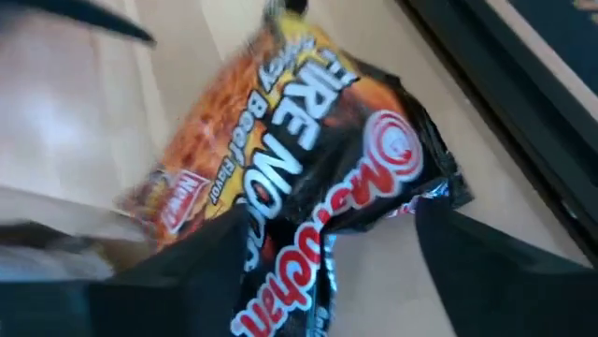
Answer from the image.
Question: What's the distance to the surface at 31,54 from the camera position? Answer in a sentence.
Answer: The surface at 31,54 is at a depth of 26.4cm.

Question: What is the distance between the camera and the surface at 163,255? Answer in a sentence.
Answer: The depth at the surface at 163,255 is 6.8cm.

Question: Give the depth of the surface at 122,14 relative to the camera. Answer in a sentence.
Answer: The surface at 122,14 sits 22.9cm from the camera.

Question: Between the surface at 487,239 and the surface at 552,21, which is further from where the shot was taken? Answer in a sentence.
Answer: Comparing the surface at 487,239 and the surface at 552,21, the more distant object is the surface at 552,21.

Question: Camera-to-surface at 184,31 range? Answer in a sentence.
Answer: Along the camera's viewing axis, the surface at 184,31 is 19.8cm out.

